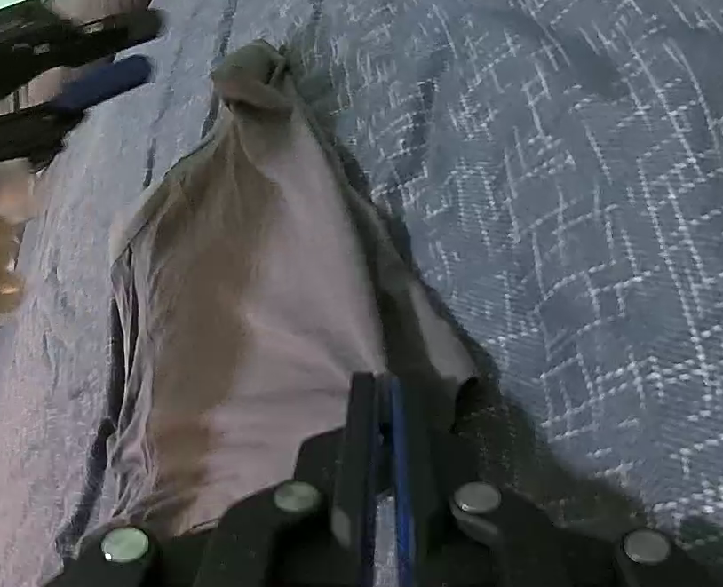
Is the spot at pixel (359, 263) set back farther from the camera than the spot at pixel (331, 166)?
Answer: nope
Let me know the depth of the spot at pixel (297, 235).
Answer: about 19.9 cm
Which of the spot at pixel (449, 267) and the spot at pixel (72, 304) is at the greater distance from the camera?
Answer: the spot at pixel (72, 304)
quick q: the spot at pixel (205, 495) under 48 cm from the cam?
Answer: yep
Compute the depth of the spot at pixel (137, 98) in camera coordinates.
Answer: about 55.5 cm
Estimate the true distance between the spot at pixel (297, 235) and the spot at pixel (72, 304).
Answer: about 38.9 cm
